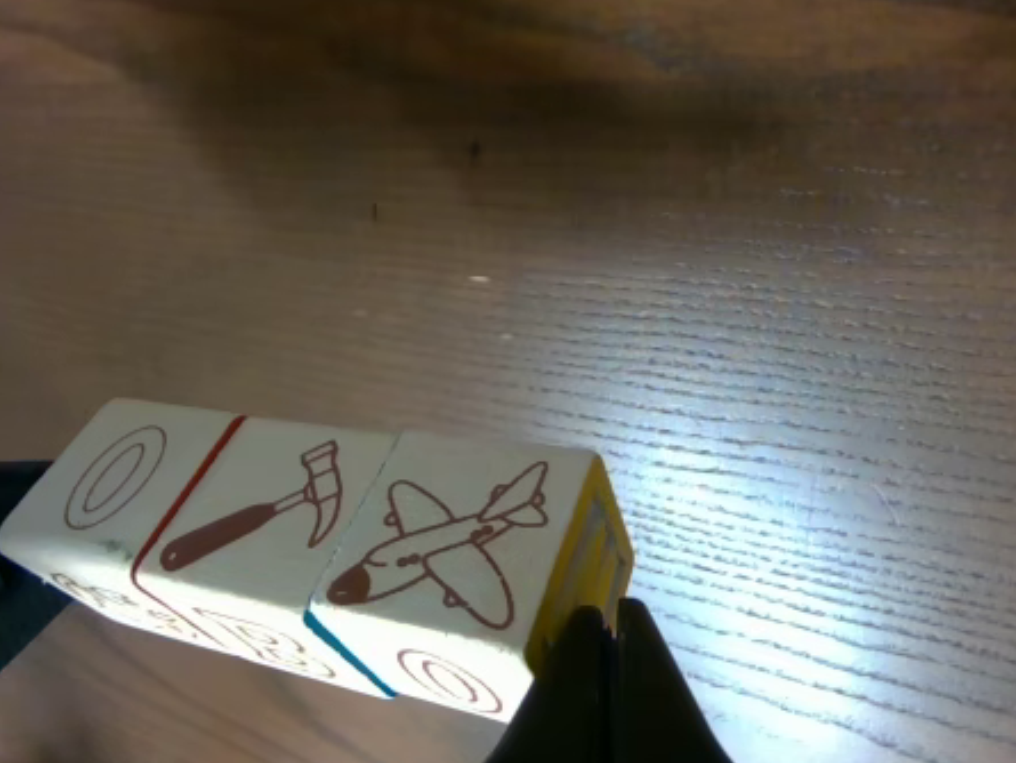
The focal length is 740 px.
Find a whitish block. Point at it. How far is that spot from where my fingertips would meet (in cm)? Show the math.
Where the fingertips would meet: at (587, 664), depth: about 9.5 cm
Whitish block: at (487, 544), depth: about 9.3 cm
Forward = object depth - fingertip depth = 9.3 - 9.5 = -0.2 cm
Right of the fingertips: about -1.3 cm
Down from the fingertips: about -1.6 cm
Straight-line distance = sqrt(forward^2 + right^2 + down^2) = sqrt((-0.2)^2 + (-1.3)^2 + (-1.6)^2) = 2.1 cm
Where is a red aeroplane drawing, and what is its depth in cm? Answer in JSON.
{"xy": [437, 551], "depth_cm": 9.4}
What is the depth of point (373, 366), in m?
0.229
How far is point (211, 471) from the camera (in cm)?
11.2
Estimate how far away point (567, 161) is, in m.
0.188
